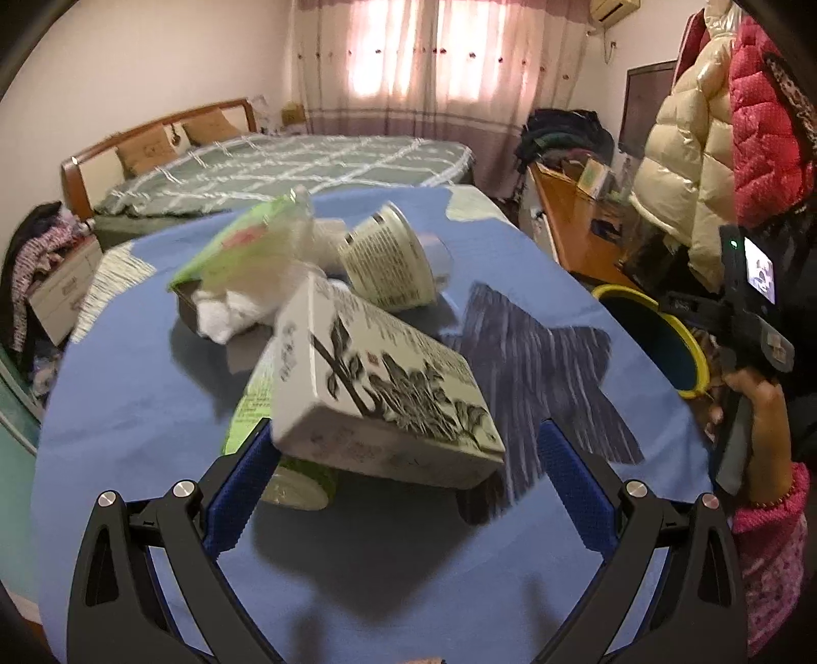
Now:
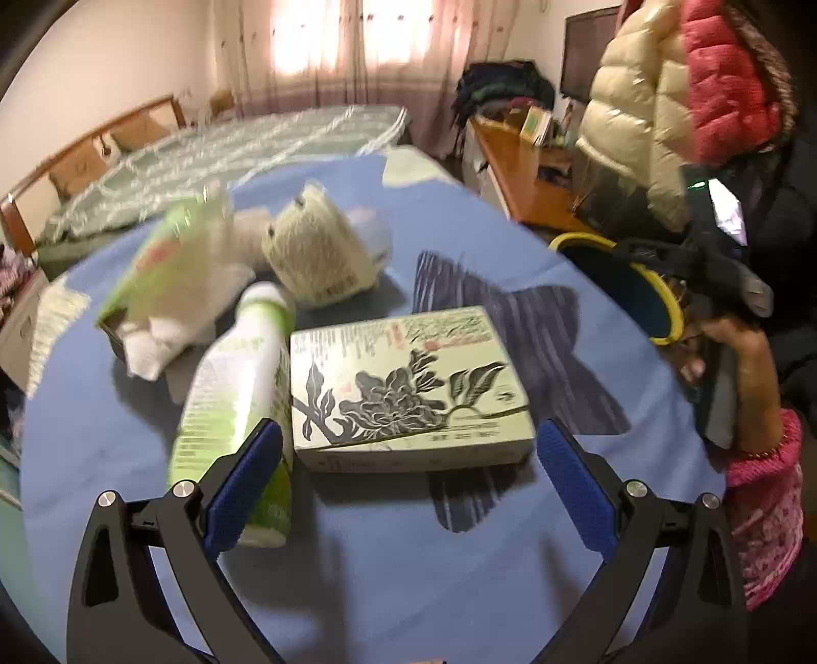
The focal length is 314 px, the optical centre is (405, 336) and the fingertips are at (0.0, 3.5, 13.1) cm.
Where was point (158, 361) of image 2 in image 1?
[229, 328]
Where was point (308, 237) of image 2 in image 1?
[383, 250]
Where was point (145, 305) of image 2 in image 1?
[221, 279]
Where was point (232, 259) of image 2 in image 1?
[307, 257]
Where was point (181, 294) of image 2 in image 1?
[256, 277]
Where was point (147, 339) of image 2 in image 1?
[221, 308]
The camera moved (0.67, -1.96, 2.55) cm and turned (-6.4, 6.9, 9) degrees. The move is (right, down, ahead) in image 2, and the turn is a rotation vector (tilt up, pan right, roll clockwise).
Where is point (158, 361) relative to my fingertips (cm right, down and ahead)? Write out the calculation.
Same point in image 1: (229, 328)
Lens distortion: too large to triangulate
Depth ≈ 13.9 cm
Right of the camera ≈ -14.2 cm
Down from the camera ≈ 1.4 cm
From the fingertips = (right, down, depth) − fingertips = (-14.2, 1.4, 13.9) − (0.0, 3.5, 13.1) = (-14.2, -2.1, 0.8) cm
Between the fingers? no
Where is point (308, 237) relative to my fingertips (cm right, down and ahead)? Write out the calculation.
Same point in image 1: (383, 250)
Lens distortion: too large to triangulate
Depth ≈ 18.3 cm
Right of the camera ≈ -6.0 cm
Down from the camera ≈ -6.2 cm
From the fingertips = (right, down, depth) − fingertips = (-6.0, -6.2, 18.3) − (0.0, 3.5, 13.1) = (-6.0, -9.7, 5.2) cm
Between the fingers? no
